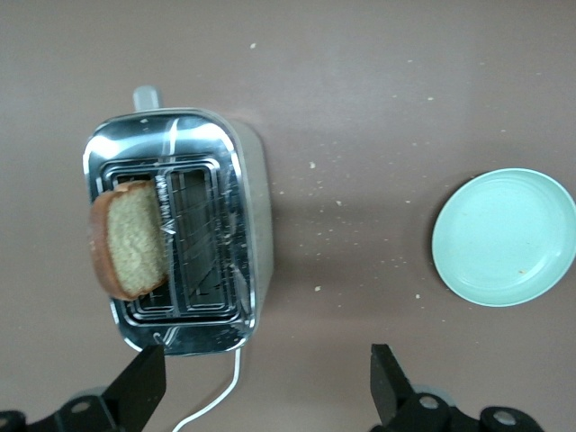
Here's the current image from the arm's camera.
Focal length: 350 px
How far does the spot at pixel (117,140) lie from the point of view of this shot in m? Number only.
0.316
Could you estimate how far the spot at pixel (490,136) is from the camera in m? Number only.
0.473
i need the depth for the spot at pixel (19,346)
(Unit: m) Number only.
0.579
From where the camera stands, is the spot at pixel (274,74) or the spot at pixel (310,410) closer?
spot at pixel (274,74)
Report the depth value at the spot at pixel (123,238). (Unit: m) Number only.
0.305
